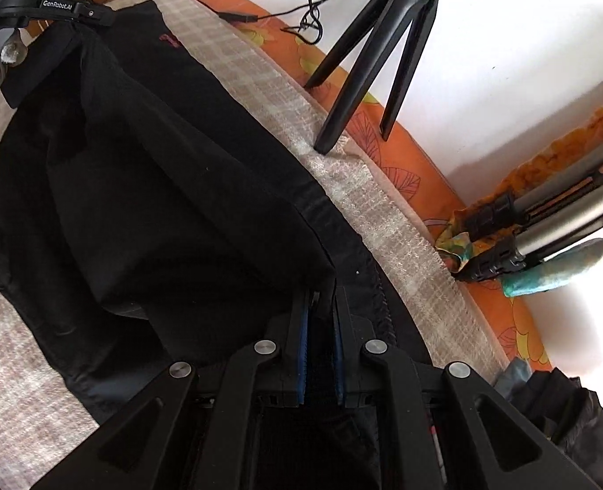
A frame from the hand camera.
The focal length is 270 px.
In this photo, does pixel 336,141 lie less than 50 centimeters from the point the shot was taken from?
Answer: Yes.
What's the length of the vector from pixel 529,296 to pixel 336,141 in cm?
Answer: 27.7 centimeters.
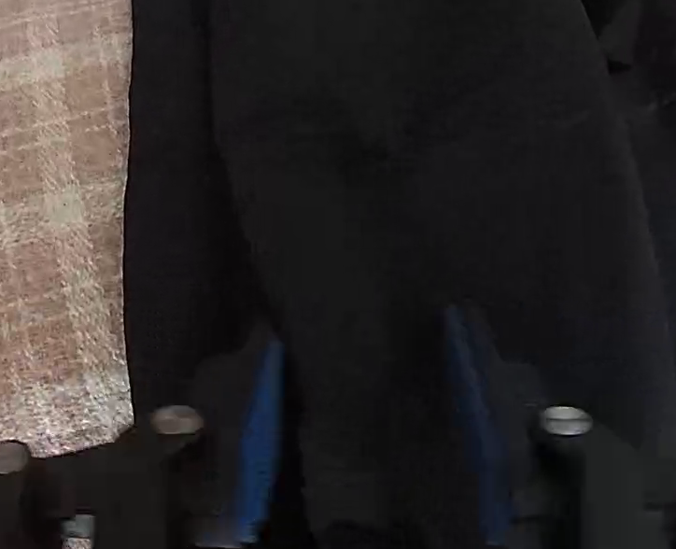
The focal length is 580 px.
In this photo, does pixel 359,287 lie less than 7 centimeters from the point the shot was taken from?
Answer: No.
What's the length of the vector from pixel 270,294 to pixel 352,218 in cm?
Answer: 2.8 centimeters.
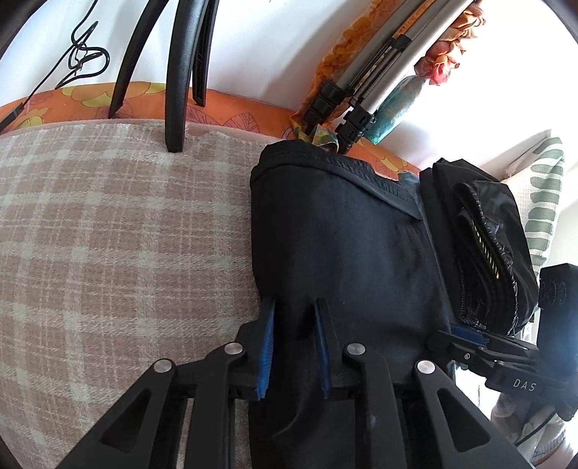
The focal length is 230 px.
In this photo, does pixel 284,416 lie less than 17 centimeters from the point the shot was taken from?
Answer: Yes.
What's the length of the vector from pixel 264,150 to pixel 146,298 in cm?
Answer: 13.2 centimeters.
